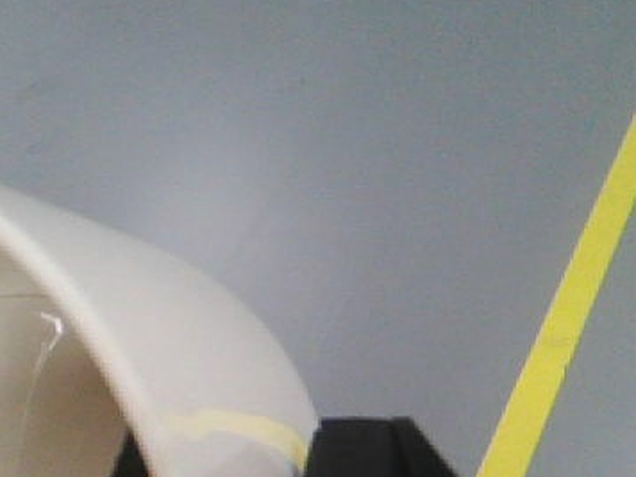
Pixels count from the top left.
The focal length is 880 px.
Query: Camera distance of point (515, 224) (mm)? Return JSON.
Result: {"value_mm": 1439}
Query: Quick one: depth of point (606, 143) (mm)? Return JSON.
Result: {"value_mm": 1546}
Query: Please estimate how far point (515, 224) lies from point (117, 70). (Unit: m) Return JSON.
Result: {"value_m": 0.831}
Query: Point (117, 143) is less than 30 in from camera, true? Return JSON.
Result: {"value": false}
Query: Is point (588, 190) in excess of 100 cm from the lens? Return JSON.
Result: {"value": true}
